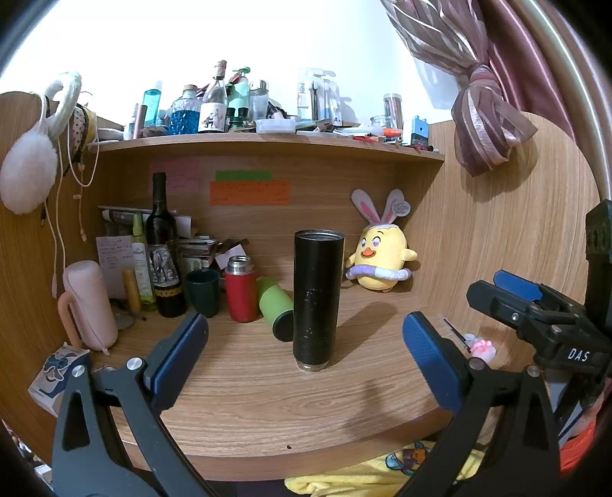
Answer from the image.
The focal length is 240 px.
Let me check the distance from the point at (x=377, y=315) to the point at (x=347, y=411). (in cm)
Roughly 26.9 cm

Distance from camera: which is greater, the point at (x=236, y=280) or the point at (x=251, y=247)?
The point at (x=251, y=247)

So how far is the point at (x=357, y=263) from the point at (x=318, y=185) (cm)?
Roughly 23.3 cm

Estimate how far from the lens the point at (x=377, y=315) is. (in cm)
Roughly 48.9 cm

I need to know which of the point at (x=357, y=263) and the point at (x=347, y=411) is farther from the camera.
The point at (x=357, y=263)

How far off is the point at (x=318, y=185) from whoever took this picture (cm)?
Roughly 62.0 cm

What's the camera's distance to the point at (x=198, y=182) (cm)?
Roughly 54.5 cm

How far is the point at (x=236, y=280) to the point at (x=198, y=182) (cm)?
Roughly 30.3 cm

